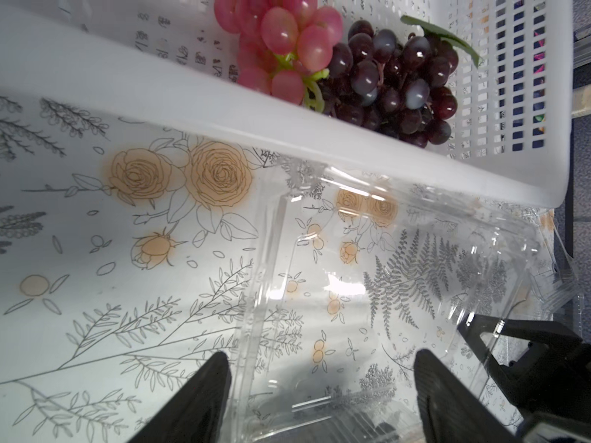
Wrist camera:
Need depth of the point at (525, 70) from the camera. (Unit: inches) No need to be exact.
8 inches
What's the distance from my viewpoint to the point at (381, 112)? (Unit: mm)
182 millimeters
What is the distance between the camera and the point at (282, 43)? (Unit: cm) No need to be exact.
13 centimeters
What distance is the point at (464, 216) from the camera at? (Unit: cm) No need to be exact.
30 centimeters
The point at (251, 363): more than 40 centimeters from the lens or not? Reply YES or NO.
NO
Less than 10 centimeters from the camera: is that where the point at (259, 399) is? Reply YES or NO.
NO
